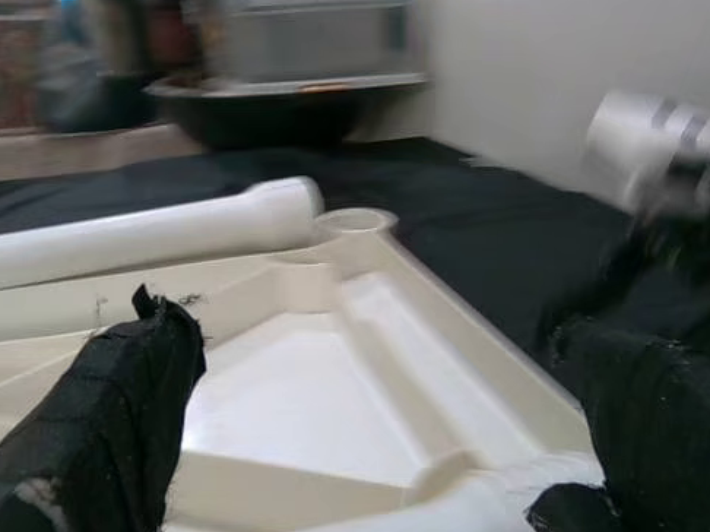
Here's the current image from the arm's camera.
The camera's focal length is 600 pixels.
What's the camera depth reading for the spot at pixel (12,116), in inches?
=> 40.2 inches
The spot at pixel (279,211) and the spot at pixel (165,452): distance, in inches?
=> 13.4 inches
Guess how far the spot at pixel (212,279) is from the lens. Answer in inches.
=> 15.7 inches
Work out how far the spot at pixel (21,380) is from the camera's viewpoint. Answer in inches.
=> 11.1 inches
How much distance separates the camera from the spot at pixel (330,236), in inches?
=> 17.9 inches
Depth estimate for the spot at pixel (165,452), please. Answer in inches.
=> 3.4 inches
